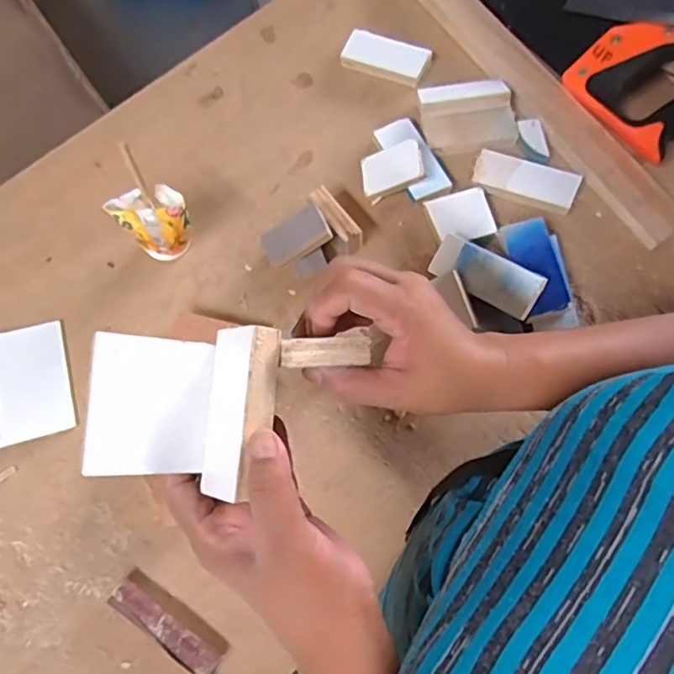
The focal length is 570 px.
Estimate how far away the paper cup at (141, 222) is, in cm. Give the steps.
Opposite edges: (126, 192), (186, 251)
True span ≈ 7.7 cm
Span in pixels = √((186 − 126)² + (251 − 192)²) = 84 px
Distance = focal length × true span ÷ span in pixels = 570 × 7.7 ÷ 84 = 52.2 cm
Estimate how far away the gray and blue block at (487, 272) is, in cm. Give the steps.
Opposite edges: (437, 251), (537, 301)
True span ≈ 9.5 cm
Span in pixels = √((537 − 437)² + (301 − 251)²) = 112 px
Distance = focal length × true span ÷ span in pixels = 570 × 9.5 ÷ 112 = 48.3 cm
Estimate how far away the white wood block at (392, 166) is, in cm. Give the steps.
Opposite edges: (362, 182), (422, 157)
True span ≈ 6.0 cm
Span in pixels = √((422 − 362)² + (182 − 157)²) = 65 px
Distance = focal length × true span ÷ span in pixels = 570 × 6.0 ÷ 65 = 52.6 cm
